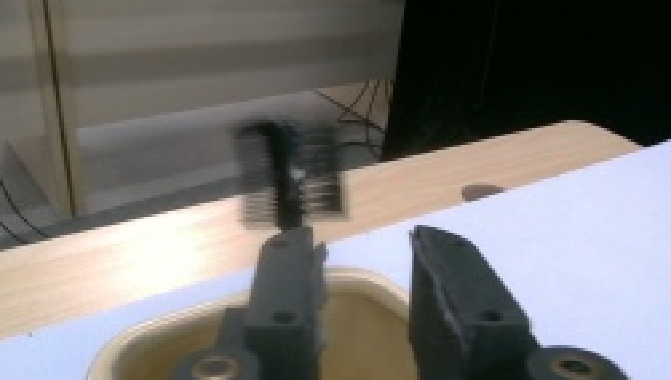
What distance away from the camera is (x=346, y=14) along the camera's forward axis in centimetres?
171.6

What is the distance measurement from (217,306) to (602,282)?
304 millimetres

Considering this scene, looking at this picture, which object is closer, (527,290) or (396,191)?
(527,290)

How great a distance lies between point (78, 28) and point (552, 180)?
3.705ft

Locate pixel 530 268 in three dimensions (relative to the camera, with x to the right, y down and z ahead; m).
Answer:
(0.120, 0.049, 0.362)

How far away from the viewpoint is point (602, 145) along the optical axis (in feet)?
1.975

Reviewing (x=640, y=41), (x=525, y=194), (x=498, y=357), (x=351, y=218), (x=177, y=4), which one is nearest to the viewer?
(x=498, y=357)

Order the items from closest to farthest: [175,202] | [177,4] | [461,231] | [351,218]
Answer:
1. [461,231]
2. [351,218]
3. [177,4]
4. [175,202]

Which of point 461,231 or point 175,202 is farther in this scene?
point 175,202

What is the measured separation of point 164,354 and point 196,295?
0.591 feet

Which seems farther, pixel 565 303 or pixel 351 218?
pixel 351 218

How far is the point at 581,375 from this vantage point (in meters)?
0.069

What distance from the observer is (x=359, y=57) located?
72.37 inches

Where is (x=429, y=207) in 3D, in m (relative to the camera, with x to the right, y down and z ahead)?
(0.071, 0.014, 0.447)

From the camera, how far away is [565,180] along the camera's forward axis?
1.564ft

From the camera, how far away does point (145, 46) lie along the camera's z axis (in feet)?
4.526

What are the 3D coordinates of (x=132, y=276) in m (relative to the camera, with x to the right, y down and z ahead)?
(-0.118, 0.051, 0.329)

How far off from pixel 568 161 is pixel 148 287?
0.406 meters

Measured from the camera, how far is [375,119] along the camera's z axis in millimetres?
2024

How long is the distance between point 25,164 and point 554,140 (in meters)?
1.206

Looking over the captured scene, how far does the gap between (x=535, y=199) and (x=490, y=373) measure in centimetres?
38.9

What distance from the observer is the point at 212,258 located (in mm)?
353

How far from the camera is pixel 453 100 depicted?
1.505 m
